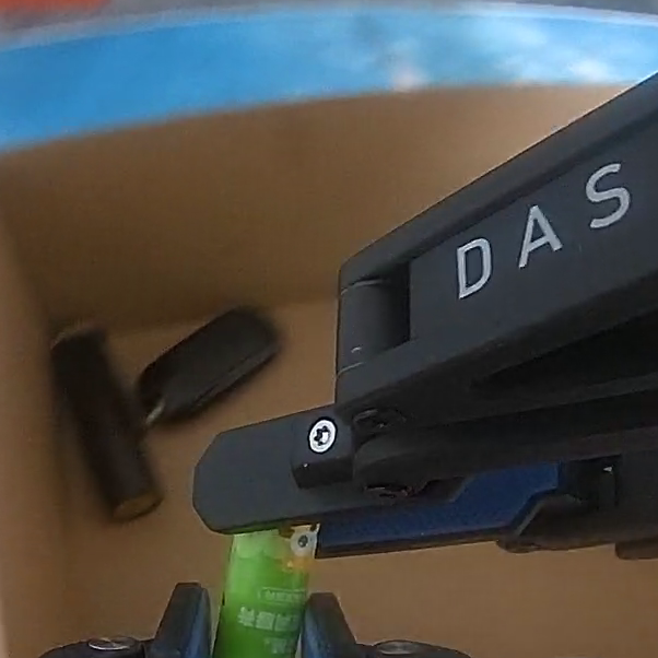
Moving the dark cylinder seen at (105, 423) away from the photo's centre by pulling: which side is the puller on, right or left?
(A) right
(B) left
(B)
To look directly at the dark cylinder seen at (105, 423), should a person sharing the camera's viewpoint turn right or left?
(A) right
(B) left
(B)
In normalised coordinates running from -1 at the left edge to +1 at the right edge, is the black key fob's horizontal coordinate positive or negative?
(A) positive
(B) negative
(B)
